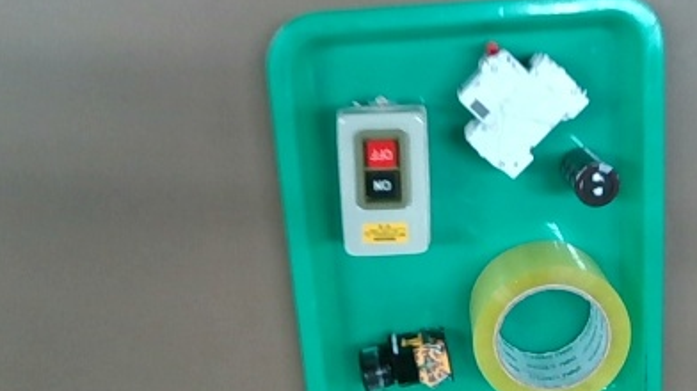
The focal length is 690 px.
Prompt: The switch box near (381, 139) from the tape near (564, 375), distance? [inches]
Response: Approx. 8.8 in

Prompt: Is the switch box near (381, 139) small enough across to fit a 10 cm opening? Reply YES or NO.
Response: YES

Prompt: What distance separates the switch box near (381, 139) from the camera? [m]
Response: Approx. 0.441 m

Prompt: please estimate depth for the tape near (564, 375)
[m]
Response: Approx. 0.501 m

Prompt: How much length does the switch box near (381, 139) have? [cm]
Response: Approx. 10.0 cm

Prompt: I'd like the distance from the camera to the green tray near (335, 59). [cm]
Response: Approx. 47.7 cm

